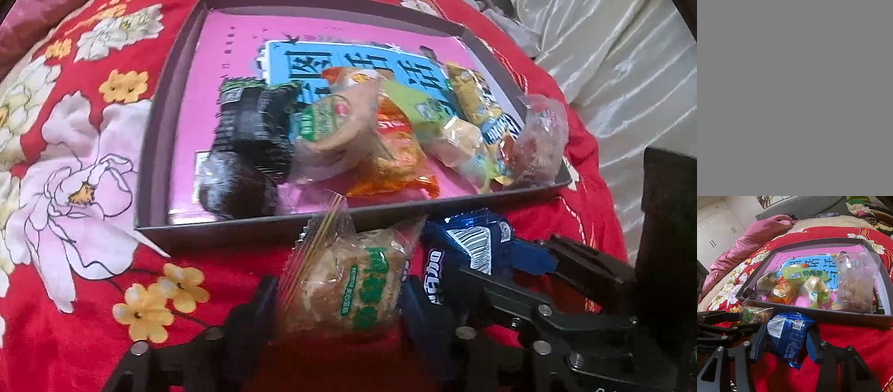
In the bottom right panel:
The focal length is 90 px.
What is the direct line distance between the tray at pixel 831,314 and the blue foil packet at pixel 786,331?
1) 2.7 centimeters
2) 5.5 centimeters
2
Roughly how far is the point at 779,234 from the pink quilt at pixel 756,233 in the actual scene?
1) 4.7 centimeters
2) 14.2 centimeters
3) 8.1 centimeters
4) 24.7 centimeters
4
Could you estimate how far the blue foil packet at pixel 786,331 is from the camera?
1) 10.1 centimeters
2) 19.5 centimeters
1
Depth of the pink quilt at pixel 756,233 from the viewer?
1) 236.7 centimeters
2) 59.6 centimeters
3) 94.4 centimeters
4) 149.5 centimeters
2
